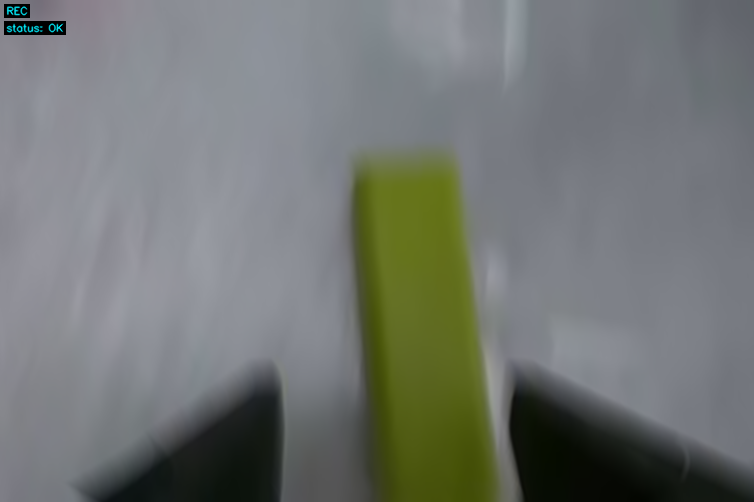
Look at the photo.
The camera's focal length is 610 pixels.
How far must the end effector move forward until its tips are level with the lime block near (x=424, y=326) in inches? 1.2 inches
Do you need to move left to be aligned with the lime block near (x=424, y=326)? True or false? false
